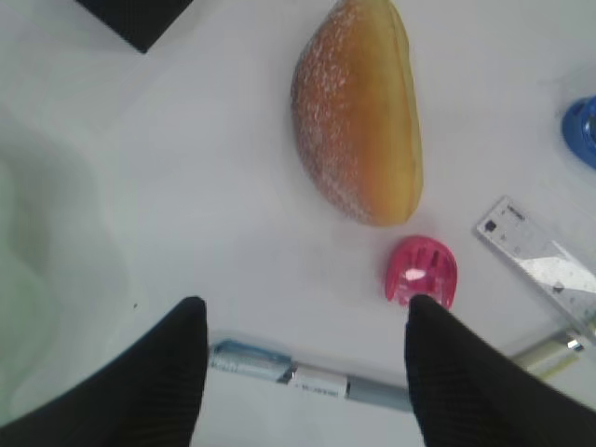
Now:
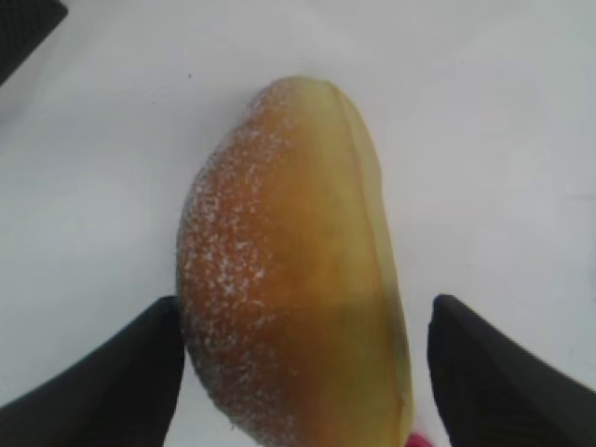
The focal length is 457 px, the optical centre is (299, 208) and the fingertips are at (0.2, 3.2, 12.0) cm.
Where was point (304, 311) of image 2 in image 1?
[365, 101]
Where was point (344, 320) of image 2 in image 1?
[386, 108]
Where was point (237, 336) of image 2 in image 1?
[330, 113]
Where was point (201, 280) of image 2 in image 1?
[313, 85]
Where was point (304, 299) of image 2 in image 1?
[364, 95]
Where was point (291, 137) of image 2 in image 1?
[360, 14]
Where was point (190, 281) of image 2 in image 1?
[307, 87]
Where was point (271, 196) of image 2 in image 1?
[348, 43]
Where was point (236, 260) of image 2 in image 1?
[330, 74]
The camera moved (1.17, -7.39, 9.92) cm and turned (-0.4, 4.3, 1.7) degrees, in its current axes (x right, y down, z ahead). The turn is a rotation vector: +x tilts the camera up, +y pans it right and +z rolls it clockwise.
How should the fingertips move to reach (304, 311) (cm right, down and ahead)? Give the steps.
Match in image 1: (365, 101)
Lens distortion: small
Corrected for the turn = (365, 101) rotated by (0.4, -4.3, -1.7) degrees = (327, 97)
Parallax in y = 97 − 311 = -214 px
Pixels from centre = 97 − 208 = -111 px
Depth = (focal length × move down − pixels from centre × move ahead) / parallax = (457 × (-7.39) − (-111) × 9.92) / (-214) = (-3377.23 − (-1101.12)) / (-214) = -2276.11 / (-214) = 10.6 cm
Right of the camera = (x − centre x) × depth / focal length = (304 − 299) × 10.6 / 457 = 0.1 cm
Down from the camera = (y − centre y) × depth / focal length = (311 − 208) × 10.6 / 457 = 2.4 cm
Offset = (right, down, depth) − fingertips = (0.1, 2.4, 10.6) − (0.2, 3.2, 12.0) = (-0.1, -0.8, -1.4) cm
Would the fingertips close on that exact spot? maybe
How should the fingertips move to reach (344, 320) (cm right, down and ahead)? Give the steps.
Match in image 1: (386, 108)
Lens distortion: small
Corrected for the turn = (386, 108) rotated by (0.4, -4.3, -1.7) degrees = (348, 104)
Parallax in y = 104 − 320 = -216 px
Pixels from centre = 104 − 208 = -104 px
Depth = (focal length × move down − pixels from centre × move ahead) / parallax = (457 × (-7.39) − (-104) × 9.92) / (-216) = (-3377.23 − (-1031.68)) / (-216) = -2345.55 / (-216) = 10.9 cm
Right of the camera = (x − centre x) × depth / focal length = (344 − 299) × 10.9 / 457 = 1.1 cm
Down from the camera = (y − centre y) × depth / focal length = (320 − 208) × 10.9 / 457 = 2.7 cm
Offset = (right, down, depth) − fingertips = (1.1, 2.7, 10.9) − (0.2, 3.2, 12.0) = (0.9, -0.5, -1.1) cm
Would the fingertips close on that exact spot? yes
